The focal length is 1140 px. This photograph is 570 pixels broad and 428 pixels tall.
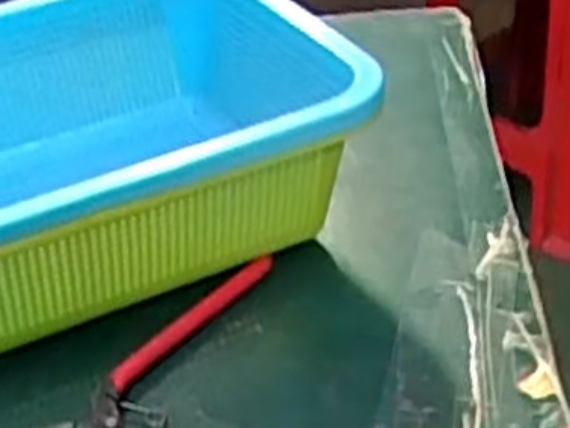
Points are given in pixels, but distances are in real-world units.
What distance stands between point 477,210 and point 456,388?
4.96 inches

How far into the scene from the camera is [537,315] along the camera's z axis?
47.2 cm

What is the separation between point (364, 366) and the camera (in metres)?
0.451

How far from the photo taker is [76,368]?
0.456 m

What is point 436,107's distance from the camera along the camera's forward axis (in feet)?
2.051

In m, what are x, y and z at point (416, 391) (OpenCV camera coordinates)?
(0.050, 0.068, 0.439)

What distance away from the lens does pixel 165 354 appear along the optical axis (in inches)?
17.88

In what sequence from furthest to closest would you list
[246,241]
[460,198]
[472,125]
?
[472,125], [460,198], [246,241]

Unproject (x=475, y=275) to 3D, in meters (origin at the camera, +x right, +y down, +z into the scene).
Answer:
(0.082, 0.027, 0.502)

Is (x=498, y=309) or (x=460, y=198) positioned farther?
(x=460, y=198)

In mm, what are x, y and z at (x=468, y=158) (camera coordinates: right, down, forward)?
(92, -27, 589)

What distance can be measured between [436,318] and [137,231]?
0.130 m

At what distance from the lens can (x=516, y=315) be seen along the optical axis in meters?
0.473

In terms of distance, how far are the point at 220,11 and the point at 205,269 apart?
147 millimetres

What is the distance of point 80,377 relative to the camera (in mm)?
445

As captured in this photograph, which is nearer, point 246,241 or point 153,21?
point 246,241

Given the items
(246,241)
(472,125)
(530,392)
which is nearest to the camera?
(530,392)

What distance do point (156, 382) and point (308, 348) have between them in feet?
0.211

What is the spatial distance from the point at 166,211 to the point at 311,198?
74 mm

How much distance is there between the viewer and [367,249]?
0.517 m

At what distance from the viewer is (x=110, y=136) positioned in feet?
1.950
